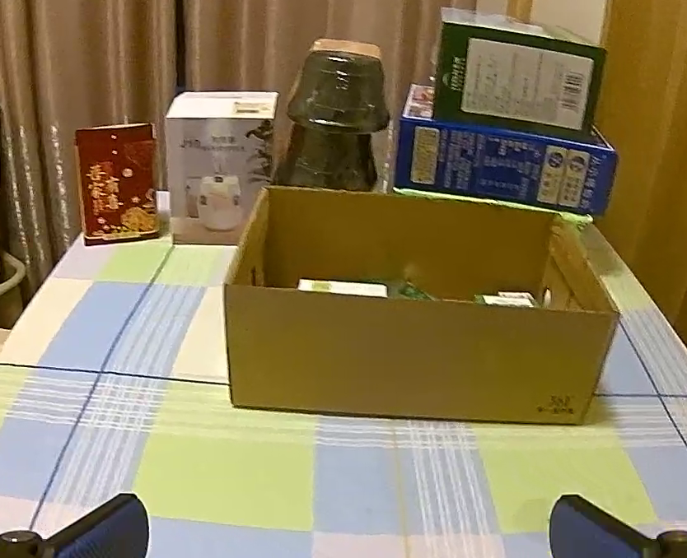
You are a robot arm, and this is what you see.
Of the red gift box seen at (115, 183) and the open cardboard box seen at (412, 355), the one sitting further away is the red gift box.
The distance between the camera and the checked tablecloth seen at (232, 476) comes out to 18.8 in.
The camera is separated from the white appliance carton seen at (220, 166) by 30.1 in.
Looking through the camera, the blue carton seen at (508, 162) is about 29.3 in away.
